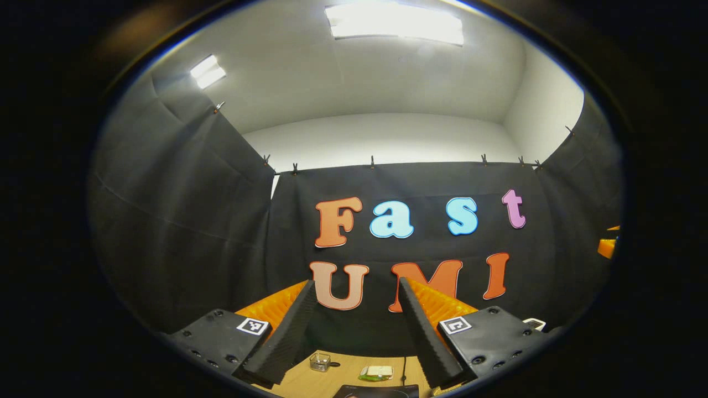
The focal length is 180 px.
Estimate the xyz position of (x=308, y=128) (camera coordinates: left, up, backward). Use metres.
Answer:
(0.651, 1.191, -2.363)

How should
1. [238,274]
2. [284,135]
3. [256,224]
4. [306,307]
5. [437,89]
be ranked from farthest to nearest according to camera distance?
[284,135] → [437,89] → [256,224] → [238,274] → [306,307]

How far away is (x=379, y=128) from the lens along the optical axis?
83.51 inches

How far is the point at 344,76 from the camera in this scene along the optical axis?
5.545 ft

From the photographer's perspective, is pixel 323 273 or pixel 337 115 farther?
pixel 337 115

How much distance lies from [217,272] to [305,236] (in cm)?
52.4

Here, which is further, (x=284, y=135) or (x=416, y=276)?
(x=284, y=135)

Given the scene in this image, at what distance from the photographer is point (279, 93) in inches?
74.84

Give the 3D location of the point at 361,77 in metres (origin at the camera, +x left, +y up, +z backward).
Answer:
(-0.104, 1.727, -1.696)

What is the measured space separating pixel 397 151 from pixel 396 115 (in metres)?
0.772

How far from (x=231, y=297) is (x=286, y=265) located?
386 mm

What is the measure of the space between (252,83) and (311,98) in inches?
37.00

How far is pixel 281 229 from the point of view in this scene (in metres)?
0.958

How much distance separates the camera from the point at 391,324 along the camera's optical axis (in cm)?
61.5

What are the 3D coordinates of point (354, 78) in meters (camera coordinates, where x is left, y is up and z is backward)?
(-0.022, 1.723, -1.720)

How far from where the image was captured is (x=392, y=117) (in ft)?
7.157

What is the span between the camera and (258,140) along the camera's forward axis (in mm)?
2438

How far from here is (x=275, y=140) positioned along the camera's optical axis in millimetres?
2375

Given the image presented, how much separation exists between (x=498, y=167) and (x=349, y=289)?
1188 millimetres

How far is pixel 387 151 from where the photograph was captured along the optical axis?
192.4cm

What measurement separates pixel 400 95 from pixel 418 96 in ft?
0.835

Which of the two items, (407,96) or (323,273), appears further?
(407,96)

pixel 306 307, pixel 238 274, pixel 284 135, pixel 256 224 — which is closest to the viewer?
pixel 306 307
